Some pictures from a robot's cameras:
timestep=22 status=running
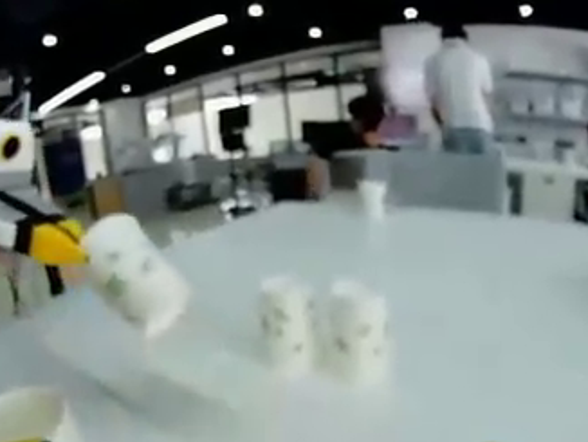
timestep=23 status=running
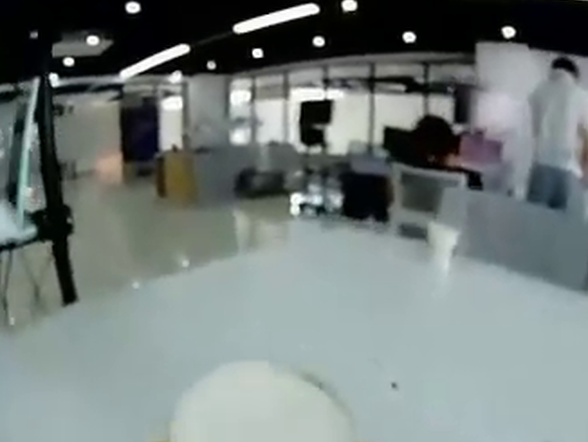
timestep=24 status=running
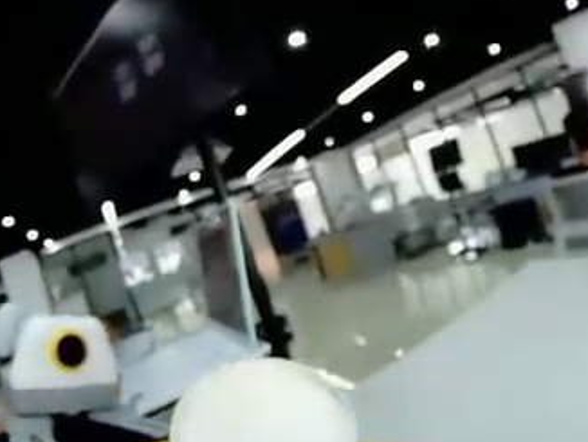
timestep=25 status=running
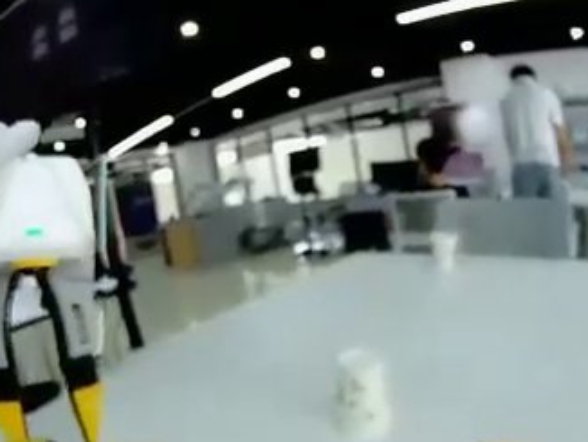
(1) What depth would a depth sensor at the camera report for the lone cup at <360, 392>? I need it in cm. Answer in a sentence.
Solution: The lone cup at <360, 392> sits about 35.7 centimeters away.
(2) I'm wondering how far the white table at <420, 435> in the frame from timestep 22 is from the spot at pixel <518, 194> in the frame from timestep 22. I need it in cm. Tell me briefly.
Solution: Roughly 266.7 centimeters.
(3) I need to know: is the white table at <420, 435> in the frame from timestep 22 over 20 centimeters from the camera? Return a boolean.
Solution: true
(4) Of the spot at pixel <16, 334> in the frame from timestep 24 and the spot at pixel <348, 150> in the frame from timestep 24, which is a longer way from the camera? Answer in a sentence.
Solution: The spot at pixel <348, 150> in the frame from timestep 24 is the farther one.
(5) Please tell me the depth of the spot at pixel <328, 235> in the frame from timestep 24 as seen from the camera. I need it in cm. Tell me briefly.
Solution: 538.4 centimeters from the camera.
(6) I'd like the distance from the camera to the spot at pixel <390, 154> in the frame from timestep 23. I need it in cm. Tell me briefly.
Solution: 488.8 centimeters, roughly.
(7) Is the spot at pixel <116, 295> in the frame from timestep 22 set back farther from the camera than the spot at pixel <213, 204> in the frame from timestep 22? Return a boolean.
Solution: false
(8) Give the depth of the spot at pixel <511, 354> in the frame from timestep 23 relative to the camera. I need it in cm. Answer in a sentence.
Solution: The camera is 47.6 centimeters from the spot at pixel <511, 354> in the frame from timestep 23.
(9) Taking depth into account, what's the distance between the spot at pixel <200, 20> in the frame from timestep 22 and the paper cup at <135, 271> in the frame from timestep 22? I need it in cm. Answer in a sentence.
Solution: My estimate is 465.0 centimeters.
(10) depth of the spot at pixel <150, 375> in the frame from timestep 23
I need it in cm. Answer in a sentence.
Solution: It's roughly 41.1 centimeters from the lens.
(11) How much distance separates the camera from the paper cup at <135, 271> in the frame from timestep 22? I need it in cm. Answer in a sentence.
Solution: The camera is 26.0 centimeters from the paper cup at <135, 271> in the frame from timestep 22.
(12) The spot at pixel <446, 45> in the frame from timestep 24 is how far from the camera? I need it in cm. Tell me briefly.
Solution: Maybe 433.6 centimeters.
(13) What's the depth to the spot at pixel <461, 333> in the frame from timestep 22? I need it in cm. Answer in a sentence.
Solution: That's 40.6 centimeters.
